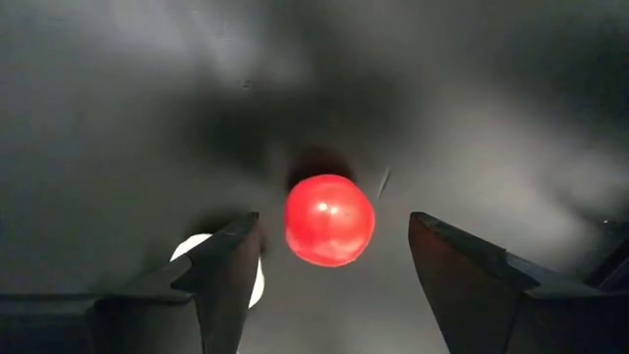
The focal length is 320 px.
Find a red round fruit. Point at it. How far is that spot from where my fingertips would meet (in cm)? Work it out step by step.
Where the fingertips would meet: pixel (344, 230), depth ≈ 10.9 cm
Red round fruit: pixel (330, 219), depth ≈ 10.4 cm
Ahead = object depth − fingertip depth = 10.4 − 10.9 = -0.5 cm
Right of the fingertips ≈ -0.5 cm
Down from the fingertips ≈ -0.4 cm
Distance = √(ahead² + right² + down²) = √((-0.5)² + (-0.5)² + (-0.4)²) = 0.8 cm
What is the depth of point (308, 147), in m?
0.128
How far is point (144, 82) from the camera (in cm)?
11.6
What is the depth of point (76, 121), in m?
0.121
